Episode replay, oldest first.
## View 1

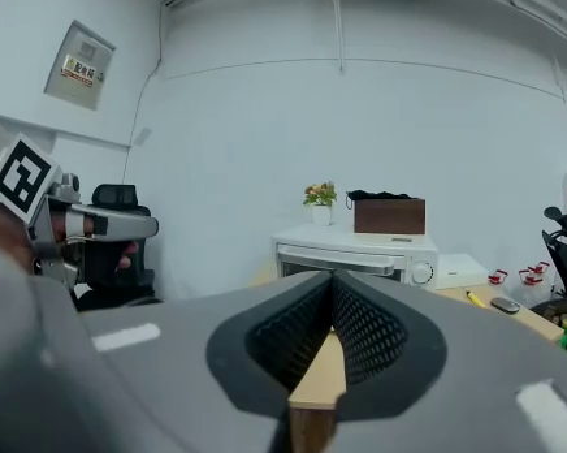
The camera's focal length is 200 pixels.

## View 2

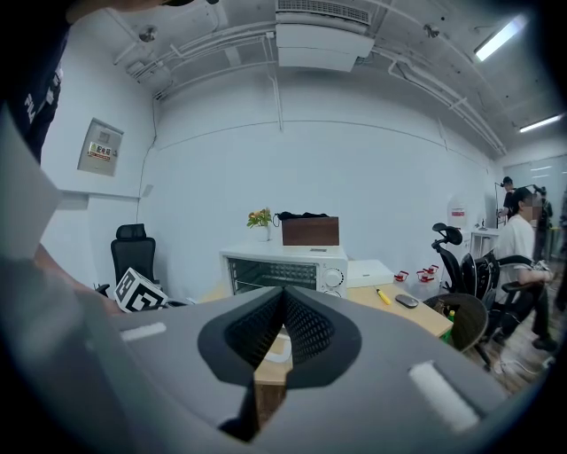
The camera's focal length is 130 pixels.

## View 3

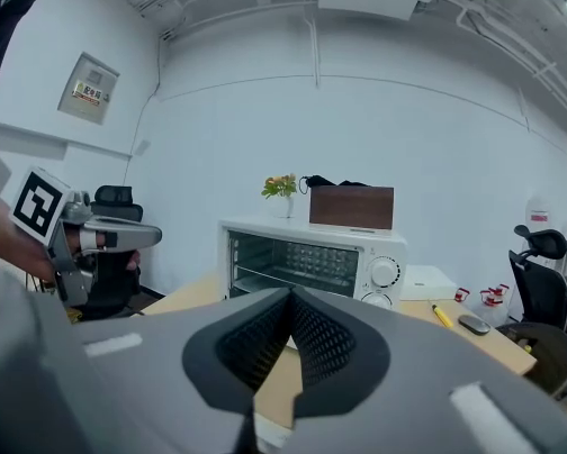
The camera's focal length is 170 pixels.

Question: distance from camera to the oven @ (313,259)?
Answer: 1.9 ft

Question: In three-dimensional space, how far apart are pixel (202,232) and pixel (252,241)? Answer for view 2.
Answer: 3.2 ft

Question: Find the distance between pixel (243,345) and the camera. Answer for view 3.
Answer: 0.2 ft

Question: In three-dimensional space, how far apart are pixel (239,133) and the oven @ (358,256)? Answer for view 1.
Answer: 4.2 ft

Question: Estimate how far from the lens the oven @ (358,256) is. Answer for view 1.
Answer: 1.5 ft

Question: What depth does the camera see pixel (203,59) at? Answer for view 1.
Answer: 4.4 ft

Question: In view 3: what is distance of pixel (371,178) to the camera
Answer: 3.5 ft

